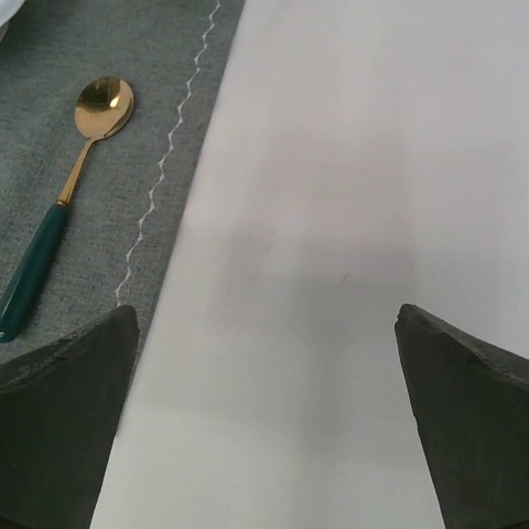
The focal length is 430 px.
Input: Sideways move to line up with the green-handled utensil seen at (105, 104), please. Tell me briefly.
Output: Close to 4.2 inches left.
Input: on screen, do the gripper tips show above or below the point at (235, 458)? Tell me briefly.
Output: The gripper tips appear above the point at (235, 458) in the image.
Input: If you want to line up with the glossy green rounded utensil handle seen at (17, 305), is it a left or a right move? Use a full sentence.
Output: It's left for the glossy green rounded utensil handle seen at (17, 305).
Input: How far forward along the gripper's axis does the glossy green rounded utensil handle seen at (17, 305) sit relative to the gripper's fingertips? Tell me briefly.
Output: Approximately 1.8 inches.
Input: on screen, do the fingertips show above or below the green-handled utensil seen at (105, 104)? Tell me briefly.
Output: The fingertips appear below the green-handled utensil seen at (105, 104) in the image.
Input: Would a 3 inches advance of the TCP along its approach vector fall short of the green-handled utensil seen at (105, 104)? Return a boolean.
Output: True
